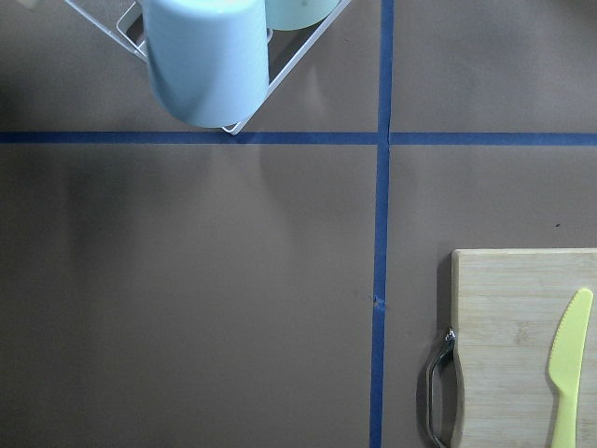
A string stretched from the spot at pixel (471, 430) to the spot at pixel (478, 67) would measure 11.1 inches.
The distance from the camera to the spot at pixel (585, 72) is 13.0 inches.
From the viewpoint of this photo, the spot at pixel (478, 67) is 13.2 inches away.
